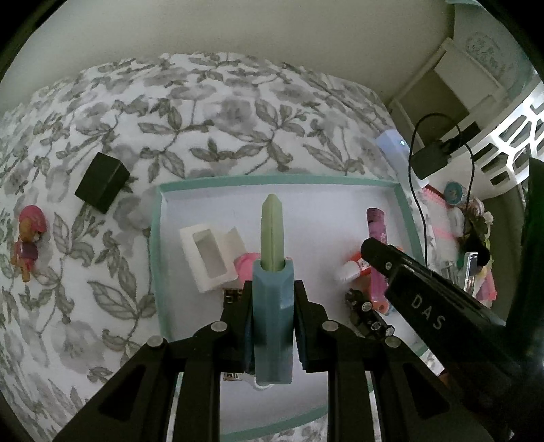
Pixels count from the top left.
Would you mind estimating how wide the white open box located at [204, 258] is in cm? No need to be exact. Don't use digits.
Four centimetres.
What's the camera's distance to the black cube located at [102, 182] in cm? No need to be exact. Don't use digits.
Fourteen centimetres.
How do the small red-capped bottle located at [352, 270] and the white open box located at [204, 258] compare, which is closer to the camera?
The white open box.
